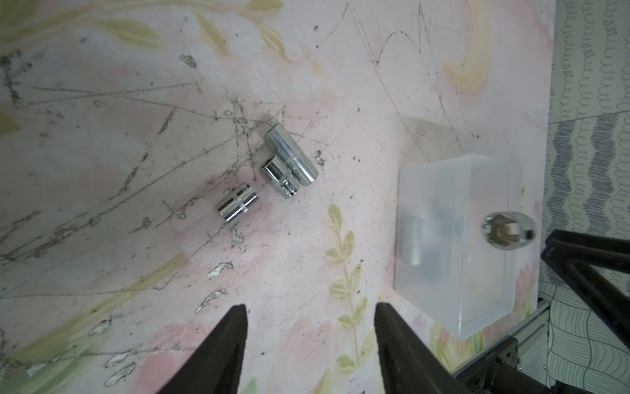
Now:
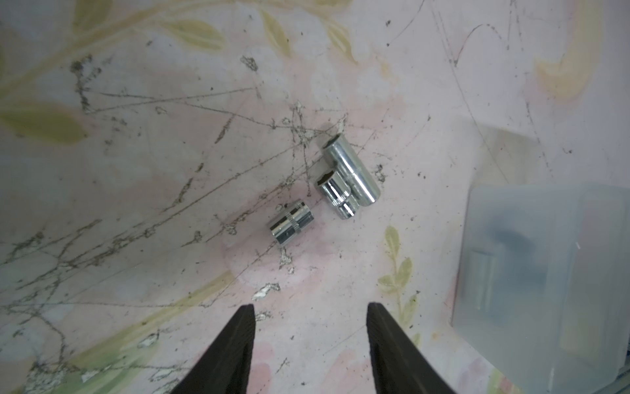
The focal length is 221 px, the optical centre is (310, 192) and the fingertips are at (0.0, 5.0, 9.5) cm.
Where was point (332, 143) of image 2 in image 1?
[271, 131]
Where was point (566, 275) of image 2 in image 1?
[464, 230]
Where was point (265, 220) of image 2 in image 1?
[214, 204]
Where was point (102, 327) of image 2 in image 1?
[47, 319]
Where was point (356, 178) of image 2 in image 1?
[295, 161]
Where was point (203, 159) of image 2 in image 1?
[148, 149]
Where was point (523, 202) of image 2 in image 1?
[434, 175]
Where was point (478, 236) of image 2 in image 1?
[409, 209]
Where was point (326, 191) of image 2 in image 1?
[270, 175]
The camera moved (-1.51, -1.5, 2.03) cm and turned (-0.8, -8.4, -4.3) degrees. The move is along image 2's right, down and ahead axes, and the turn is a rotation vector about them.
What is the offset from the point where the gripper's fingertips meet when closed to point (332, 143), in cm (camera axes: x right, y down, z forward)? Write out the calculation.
In image 1: (271, 131)
Lens distortion: small
With the camera's turn undone = (271, 131) rotated by (0.8, 8.4, 4.3) degrees = (308, 127)
Disparity in x = 308 - 332 = -24 px
Pixels from centre = 308 - 310 = -2 px
Depth = (focal length · move right - pixels from centre · move ahead) / disparity = (221 · (-1.51) - (-2) · 2.03) / (-24) = (-333.71 - (-4.06)) / (-24) = -329.65 / (-24) = 13.7 cm
Right of the camera ≈ 1.4 cm
Down from the camera ≈ -2.8 cm
Offset = (right, down, depth) - fingertips = (1.4, -2.8, 13.7) - (0.0, 5.0, 9.5) = (1.4, -7.8, 4.2) cm
Would the fingertips close on that exact spot? no
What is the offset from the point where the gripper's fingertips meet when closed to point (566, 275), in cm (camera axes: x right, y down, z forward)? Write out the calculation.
In image 1: (464, 230)
Lens distortion: small
With the camera's turn undone = (464, 230) rotated by (0.8, 8.4, 4.3) degrees = (514, 246)
Disparity in x = 514 - 566 = -52 px
Pixels from centre = 514 - 310 = 204 px
Depth = (focal length · move right - pixels from centre · move ahead) / disparity = (221 · (-1.51) - 204 · 2.03) / (-52) = (-333.71 - 414.12) / (-52) = -747.83 / (-52) = 14.4 cm
Right of the camera ≈ 16.8 cm
Down from the camera ≈ 5.1 cm
Offset = (right, down, depth) - fingertips = (16.8, 5.1, 14.4) - (0.0, 5.0, 9.5) = (16.8, 0.1, 4.9) cm
Would the fingertips close on that exact spot? no
